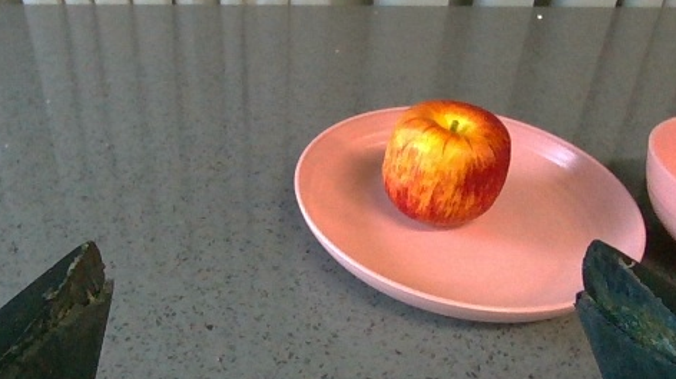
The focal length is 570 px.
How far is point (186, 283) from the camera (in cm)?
30.1
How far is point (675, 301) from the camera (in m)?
0.08
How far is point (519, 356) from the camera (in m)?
0.26
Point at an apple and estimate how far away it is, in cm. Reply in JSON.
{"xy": [448, 146], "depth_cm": 30.2}
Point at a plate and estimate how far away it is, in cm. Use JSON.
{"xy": [509, 265], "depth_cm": 31.2}
